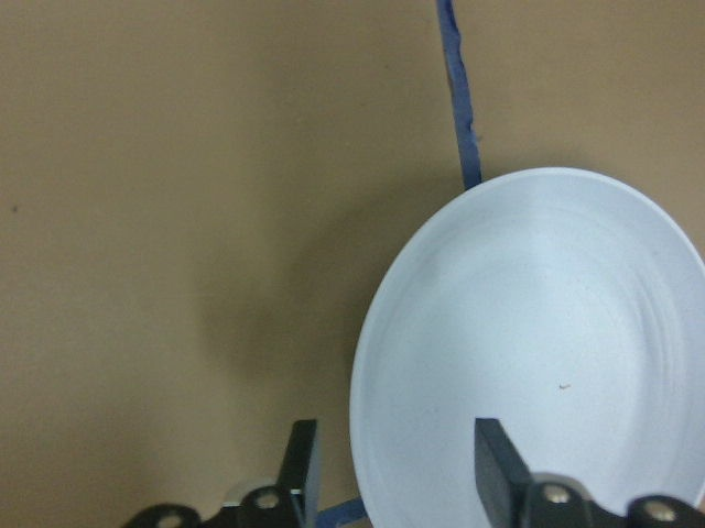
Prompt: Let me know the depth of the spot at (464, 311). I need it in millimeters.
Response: Somewhere near 244 mm.

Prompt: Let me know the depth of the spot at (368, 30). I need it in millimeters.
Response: Somewhere near 225 mm.

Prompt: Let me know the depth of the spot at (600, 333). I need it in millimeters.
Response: Somewhere near 270 mm.

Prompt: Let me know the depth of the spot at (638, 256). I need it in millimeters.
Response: Somewhere near 270 mm.

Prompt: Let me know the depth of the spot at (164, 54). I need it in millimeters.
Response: Somewhere near 200 mm.

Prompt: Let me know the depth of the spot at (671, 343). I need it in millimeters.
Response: Somewhere near 281 mm.

